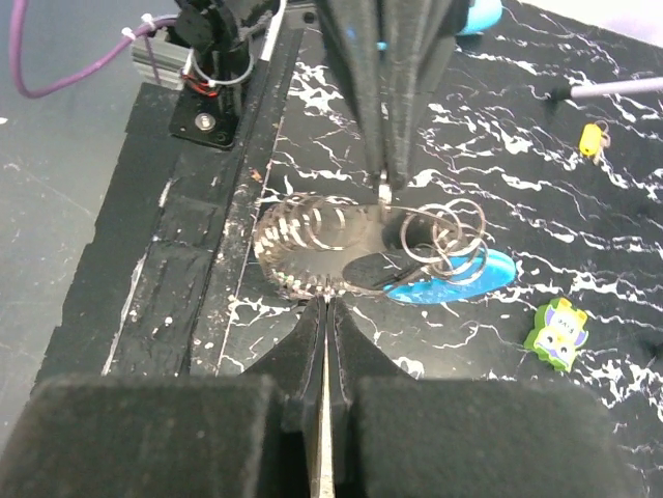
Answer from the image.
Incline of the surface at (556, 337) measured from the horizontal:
2 degrees
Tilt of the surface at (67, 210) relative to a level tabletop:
0 degrees
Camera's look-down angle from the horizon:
72 degrees
